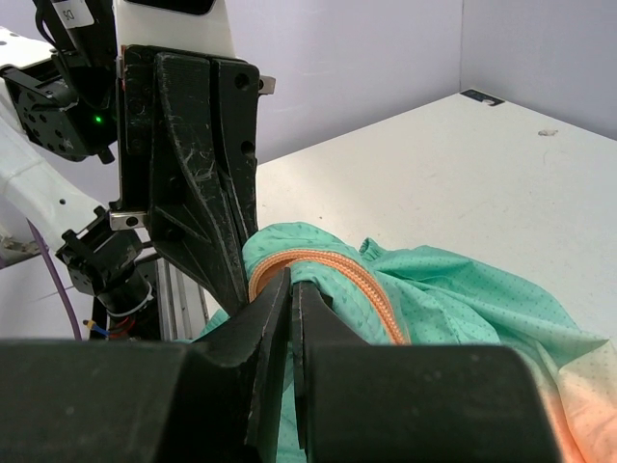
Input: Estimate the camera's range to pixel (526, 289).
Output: 0.391 metres.
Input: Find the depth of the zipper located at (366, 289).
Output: 0.138 metres.
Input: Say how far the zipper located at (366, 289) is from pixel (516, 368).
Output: 0.104 metres.
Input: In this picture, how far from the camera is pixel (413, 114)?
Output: 0.839 metres.
